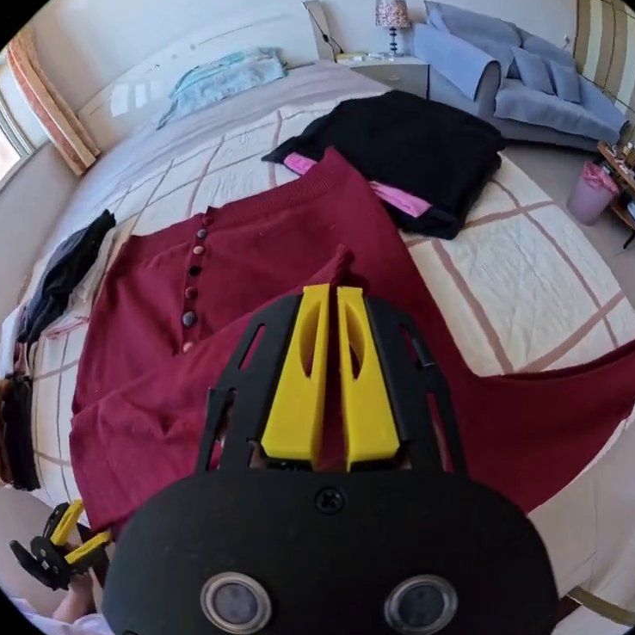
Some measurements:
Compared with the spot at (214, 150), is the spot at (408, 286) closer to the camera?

Yes

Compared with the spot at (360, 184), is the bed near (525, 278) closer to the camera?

Yes

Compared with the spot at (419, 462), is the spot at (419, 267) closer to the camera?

No

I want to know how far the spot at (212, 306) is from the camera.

28.4 cm

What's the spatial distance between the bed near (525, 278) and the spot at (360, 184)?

24.2 cm

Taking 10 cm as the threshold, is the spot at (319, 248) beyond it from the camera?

Yes

